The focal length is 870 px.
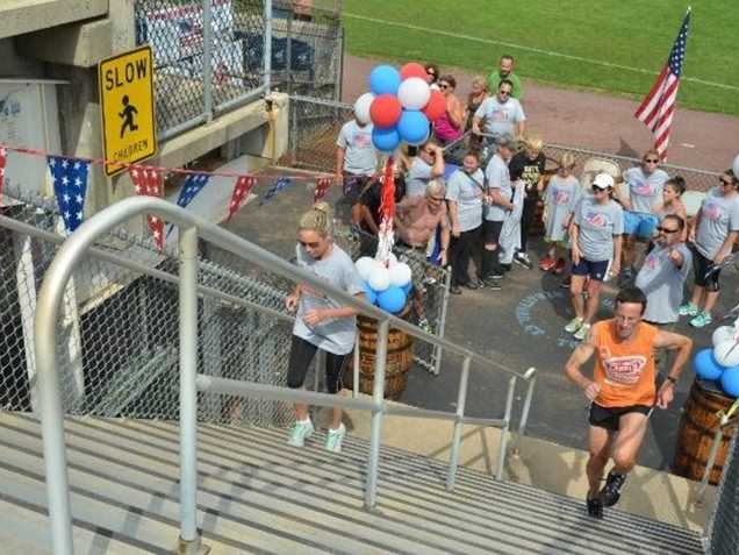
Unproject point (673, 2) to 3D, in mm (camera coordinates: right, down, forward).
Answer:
(10690, -9649, 30711)

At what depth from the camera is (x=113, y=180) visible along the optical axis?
7191mm

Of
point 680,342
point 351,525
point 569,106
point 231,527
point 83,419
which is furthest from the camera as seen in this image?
point 569,106

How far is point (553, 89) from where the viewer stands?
2121 cm

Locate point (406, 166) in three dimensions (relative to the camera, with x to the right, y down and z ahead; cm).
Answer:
(42, -128, 1007)

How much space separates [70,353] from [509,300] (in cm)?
607

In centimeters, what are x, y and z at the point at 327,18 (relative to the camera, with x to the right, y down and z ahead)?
(-72, -438, 1470)

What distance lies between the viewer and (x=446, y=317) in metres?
9.98

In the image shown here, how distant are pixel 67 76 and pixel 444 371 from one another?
15.0 feet

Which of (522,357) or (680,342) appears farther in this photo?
(522,357)

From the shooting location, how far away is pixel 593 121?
18906mm

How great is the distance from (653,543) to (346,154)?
6530 mm

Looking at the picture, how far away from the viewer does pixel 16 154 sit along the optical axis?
6491 mm

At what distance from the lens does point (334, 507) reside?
370 cm

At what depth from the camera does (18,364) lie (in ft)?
18.0

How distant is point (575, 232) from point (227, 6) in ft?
14.0

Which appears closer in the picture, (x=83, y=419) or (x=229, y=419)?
(x=83, y=419)

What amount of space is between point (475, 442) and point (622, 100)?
14.8 metres

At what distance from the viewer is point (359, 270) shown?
766 cm

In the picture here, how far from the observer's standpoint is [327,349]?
571 centimetres

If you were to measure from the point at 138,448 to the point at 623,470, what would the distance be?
3.31 m

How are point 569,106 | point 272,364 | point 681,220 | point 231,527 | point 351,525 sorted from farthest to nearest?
point 569,106 > point 681,220 > point 272,364 > point 351,525 > point 231,527

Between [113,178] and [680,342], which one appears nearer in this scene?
[680,342]
